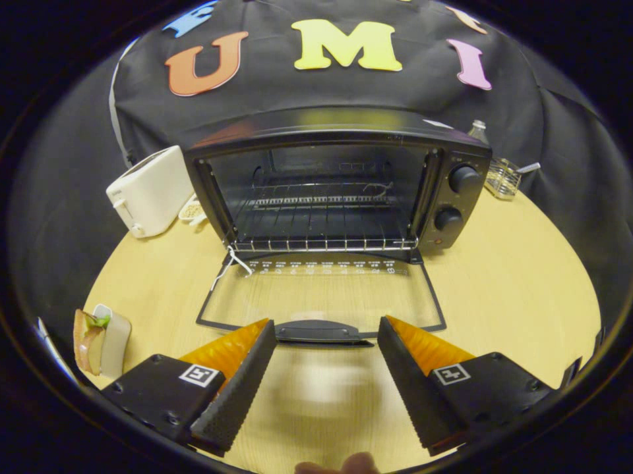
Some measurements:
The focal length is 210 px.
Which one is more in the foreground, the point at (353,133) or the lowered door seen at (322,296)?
the point at (353,133)
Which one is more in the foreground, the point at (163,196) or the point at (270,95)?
the point at (163,196)
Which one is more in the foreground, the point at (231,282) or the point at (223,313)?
the point at (223,313)
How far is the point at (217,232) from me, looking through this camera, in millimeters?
265 mm
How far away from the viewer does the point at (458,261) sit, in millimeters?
272 mm
